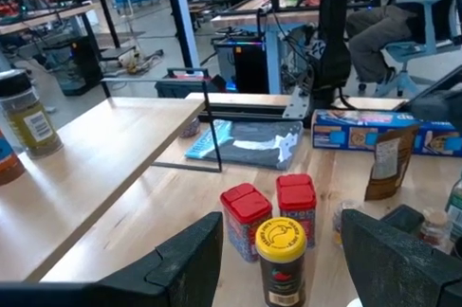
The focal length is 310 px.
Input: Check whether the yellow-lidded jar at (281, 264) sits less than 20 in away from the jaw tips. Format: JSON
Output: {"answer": true}
